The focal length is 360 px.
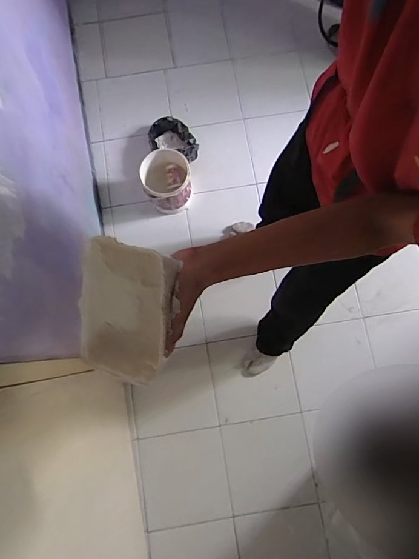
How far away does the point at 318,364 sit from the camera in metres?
1.340

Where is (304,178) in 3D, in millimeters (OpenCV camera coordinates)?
(226, -241, 855)

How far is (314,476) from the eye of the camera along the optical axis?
53.28 inches

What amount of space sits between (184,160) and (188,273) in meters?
1.044

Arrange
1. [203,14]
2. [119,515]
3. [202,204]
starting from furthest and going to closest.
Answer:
1. [203,14]
2. [202,204]
3. [119,515]

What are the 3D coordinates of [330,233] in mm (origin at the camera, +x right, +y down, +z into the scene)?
(154, -58, 453)

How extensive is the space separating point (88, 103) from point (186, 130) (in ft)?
1.470

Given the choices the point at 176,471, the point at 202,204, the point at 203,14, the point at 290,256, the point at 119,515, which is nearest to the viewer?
the point at 290,256

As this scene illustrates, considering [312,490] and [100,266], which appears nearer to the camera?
[100,266]

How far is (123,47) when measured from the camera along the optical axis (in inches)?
64.46

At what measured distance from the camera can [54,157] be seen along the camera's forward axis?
1044mm

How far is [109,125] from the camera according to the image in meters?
1.556

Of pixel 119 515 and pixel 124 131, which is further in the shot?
pixel 124 131

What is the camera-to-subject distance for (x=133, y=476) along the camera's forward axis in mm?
1249

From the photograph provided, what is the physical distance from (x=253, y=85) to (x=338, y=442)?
1561 millimetres

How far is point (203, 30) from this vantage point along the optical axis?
5.473 feet

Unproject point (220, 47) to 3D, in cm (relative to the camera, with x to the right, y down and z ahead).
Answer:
(4.9, -106.2, 164.4)

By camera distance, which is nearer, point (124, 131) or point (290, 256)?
point (290, 256)

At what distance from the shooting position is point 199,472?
1298 mm

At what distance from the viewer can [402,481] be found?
56.70 inches

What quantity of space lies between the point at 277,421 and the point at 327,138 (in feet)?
3.537

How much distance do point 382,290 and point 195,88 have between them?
1.180 m

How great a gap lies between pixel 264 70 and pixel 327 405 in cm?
148.1
